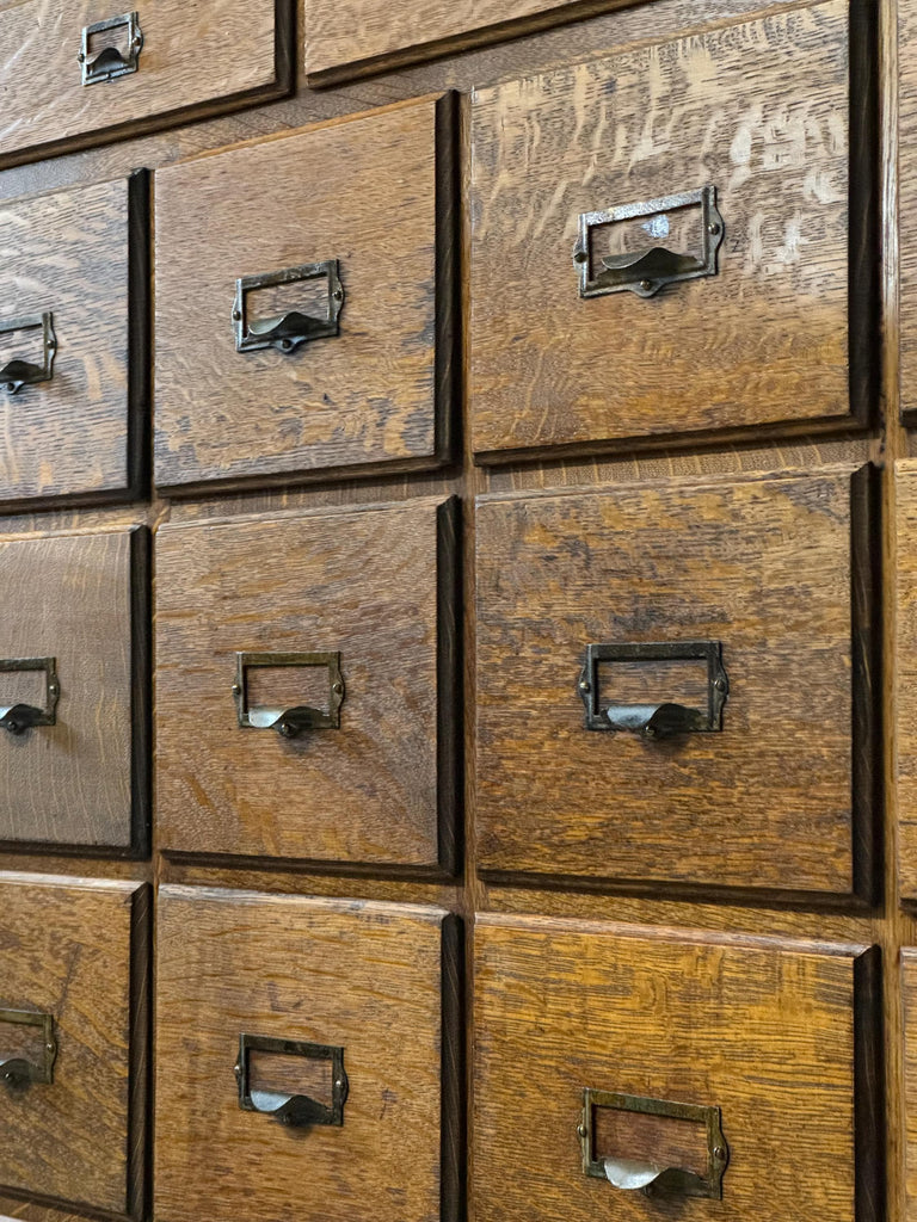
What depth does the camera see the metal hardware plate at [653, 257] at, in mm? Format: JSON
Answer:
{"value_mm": 912}
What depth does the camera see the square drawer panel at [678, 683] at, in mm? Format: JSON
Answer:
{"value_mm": 914}
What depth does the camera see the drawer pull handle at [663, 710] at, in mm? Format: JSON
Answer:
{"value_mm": 905}
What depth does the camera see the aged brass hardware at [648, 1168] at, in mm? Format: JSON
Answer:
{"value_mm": 906}
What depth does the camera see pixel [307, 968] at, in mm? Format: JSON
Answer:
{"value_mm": 1006}
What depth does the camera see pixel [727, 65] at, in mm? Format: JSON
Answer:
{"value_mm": 911}
